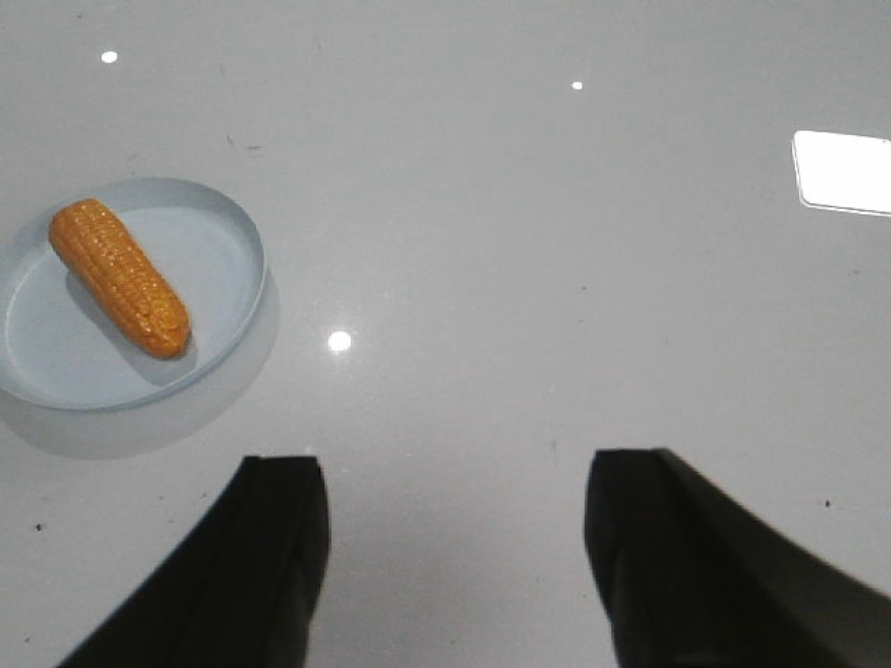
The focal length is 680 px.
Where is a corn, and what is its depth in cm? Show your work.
Pixel: (91, 240)
Edge pixels: (96, 301), (148, 259)
Span in the image = sqrt((148 - 96)^2 + (301 - 259)^2) = 67 px
Real span ≈ 4.0 cm
Distance from the camera = focal length * real span / span in the image = 680 * 4.0 / 67 = 40.6 cm
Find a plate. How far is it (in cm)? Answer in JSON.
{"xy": [66, 358], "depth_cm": 43.4}
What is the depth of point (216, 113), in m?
0.562
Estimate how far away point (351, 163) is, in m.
0.529
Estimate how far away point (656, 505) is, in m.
0.097
